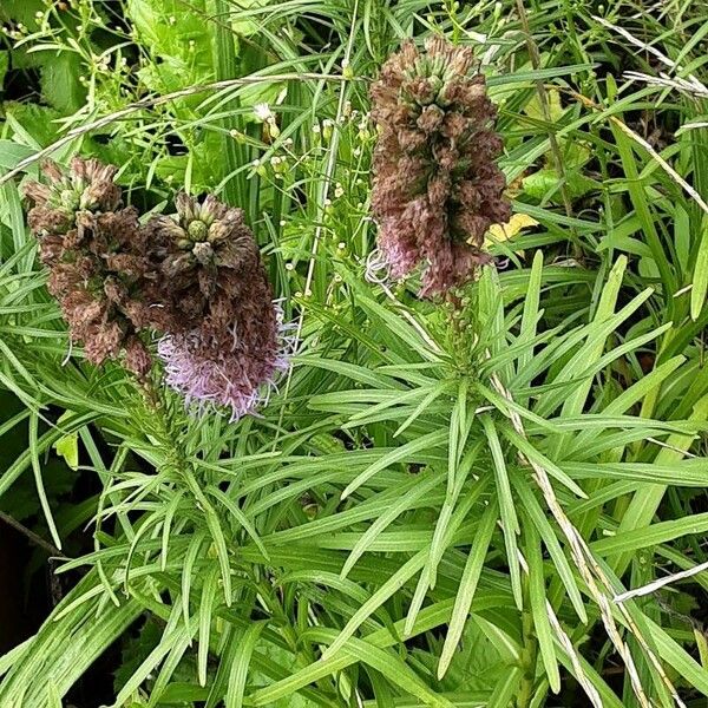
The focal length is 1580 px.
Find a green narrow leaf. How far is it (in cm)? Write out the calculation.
Location: (505, 505)
Edge pixels: (486, 413), (522, 607)
Size in the image = √((522 − 486)² + (607 − 413)²) = 197 px
Real size ≈ 5.9 cm
Depth = focal length × real size ÷ size in the image = 1580 × 5.9 ÷ 197 = 47.3 cm
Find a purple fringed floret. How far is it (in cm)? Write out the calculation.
Location: (223, 369)
Edge pixels: (164, 368), (284, 371)
Size in the image = √((284 − 164)² + (371 − 368)²) = 120 px
Real size ≈ 3.8 cm
Depth = focal length × real size ÷ size in the image = 1580 × 3.8 ÷ 120 = 50.0 cm
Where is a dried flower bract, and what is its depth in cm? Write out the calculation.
Location: (436, 165)
Edge pixels: (431, 40), (440, 293)
Size in the image = √((440 − 431)² + (293 − 40)²) = 253 px
Real size ≈ 6.7 cm
Depth = focal length × real size ÷ size in the image = 1580 × 6.7 ÷ 253 = 41.8 cm
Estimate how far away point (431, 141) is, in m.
0.42
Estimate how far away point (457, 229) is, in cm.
42.9
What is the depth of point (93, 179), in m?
0.44
